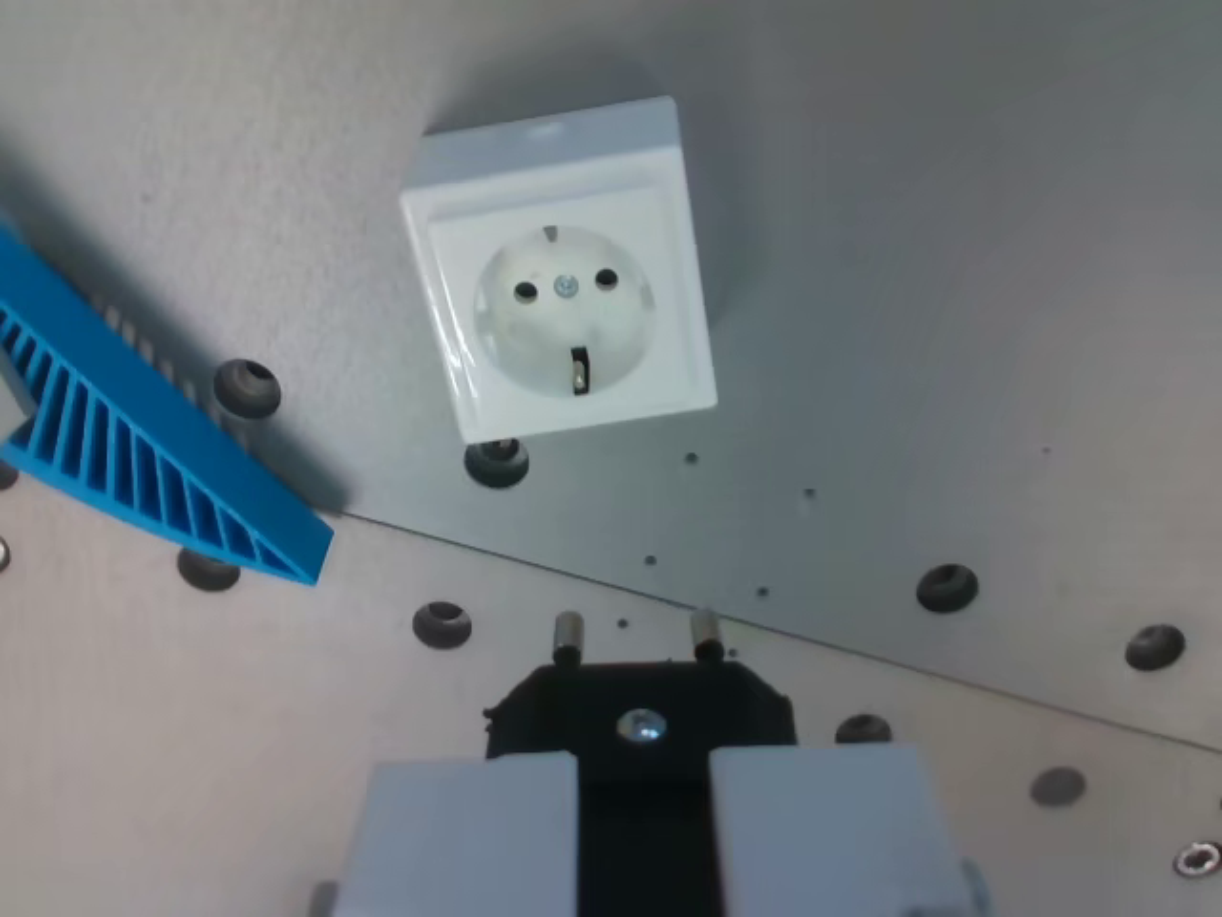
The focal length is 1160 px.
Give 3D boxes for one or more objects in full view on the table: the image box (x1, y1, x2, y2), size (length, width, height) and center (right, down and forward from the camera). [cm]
white power socket: [401, 97, 716, 443]; [6.1, 5.9, 5.1]; [-1.0, -4.6, 27.3] cm

